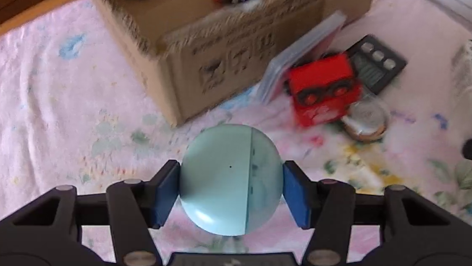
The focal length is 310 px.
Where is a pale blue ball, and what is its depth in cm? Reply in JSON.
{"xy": [232, 181], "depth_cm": 13.5}
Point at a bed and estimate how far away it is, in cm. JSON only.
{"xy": [38, 88], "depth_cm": 26.1}
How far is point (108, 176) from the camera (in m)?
0.208
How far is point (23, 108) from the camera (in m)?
0.245
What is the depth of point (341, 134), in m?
0.231
